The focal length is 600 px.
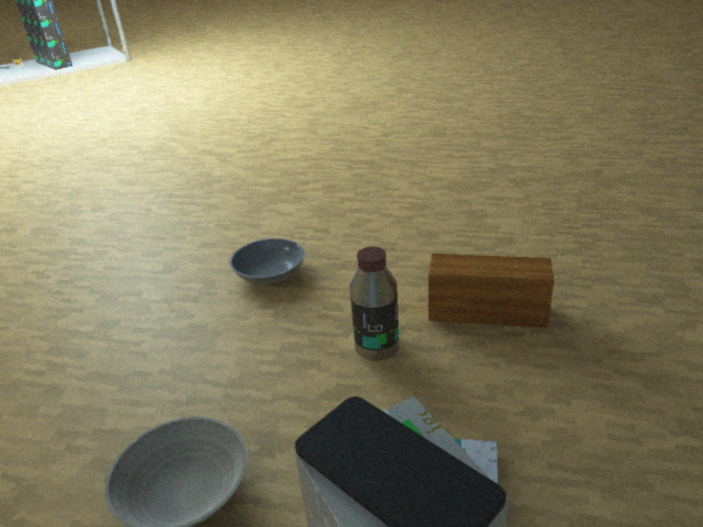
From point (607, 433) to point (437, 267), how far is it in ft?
0.814

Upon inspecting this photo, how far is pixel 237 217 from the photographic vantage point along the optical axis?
988mm

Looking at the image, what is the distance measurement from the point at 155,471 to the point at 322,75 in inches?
53.31

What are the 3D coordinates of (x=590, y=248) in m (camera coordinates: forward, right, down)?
(0.835, 0.332, -0.021)

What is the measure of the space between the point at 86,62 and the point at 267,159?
116.6 cm

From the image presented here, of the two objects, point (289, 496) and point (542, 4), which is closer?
point (289, 496)

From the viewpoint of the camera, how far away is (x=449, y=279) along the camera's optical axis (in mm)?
686

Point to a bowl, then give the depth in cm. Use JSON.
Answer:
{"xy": [267, 260], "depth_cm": 85.9}

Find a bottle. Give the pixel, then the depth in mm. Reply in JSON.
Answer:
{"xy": [375, 306], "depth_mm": 630}

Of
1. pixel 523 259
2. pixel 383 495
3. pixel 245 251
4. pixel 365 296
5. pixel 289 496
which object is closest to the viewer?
pixel 383 495

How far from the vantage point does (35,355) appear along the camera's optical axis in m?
0.721

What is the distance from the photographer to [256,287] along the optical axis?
31.95 inches

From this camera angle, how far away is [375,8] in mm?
2531

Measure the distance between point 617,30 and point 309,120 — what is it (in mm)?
1153

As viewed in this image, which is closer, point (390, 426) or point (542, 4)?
point (390, 426)

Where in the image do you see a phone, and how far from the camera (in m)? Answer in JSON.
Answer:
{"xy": [397, 470], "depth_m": 0.409}

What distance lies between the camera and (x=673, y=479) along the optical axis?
0.516 meters

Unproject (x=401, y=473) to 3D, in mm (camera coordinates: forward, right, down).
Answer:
(407, 34, 142)

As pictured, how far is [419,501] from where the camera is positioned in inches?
15.28

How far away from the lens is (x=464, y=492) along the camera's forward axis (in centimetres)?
39.1
